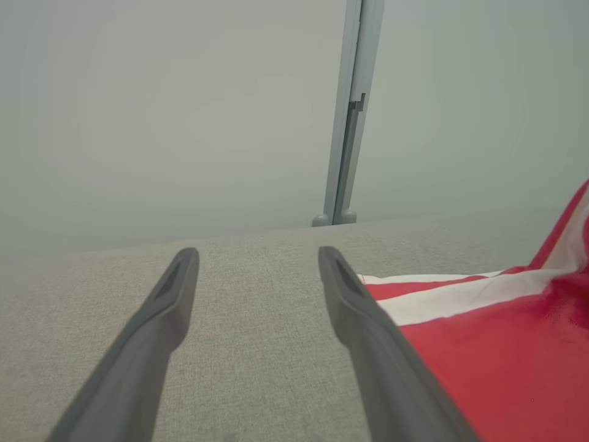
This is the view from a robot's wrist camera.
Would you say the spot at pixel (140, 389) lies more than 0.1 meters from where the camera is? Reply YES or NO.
NO.
